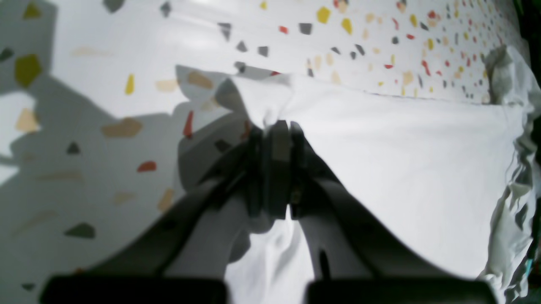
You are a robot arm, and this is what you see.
**Question:** The surface at column 99, row 58 — depth? Give it in centimeters.
**Answer:** 9.9

**Question:** Compute the depth of the surface at column 174, row 140 in camera coordinates. Give it in centimeters.
**Answer:** 11.6

**Question:** Tell me which of the surface at column 220, row 70 and the surface at column 411, row 119 is more distant from the lens.
**Answer:** surface at column 411, row 119

**Question:** Which sits in front relative to the camera, the surface at column 431, row 160 or the surface at column 310, row 92?
**Answer:** surface at column 310, row 92

**Question:** camera to the surface at column 387, row 137 distance pls
Give it in centimeters.
**Answer:** 18.9

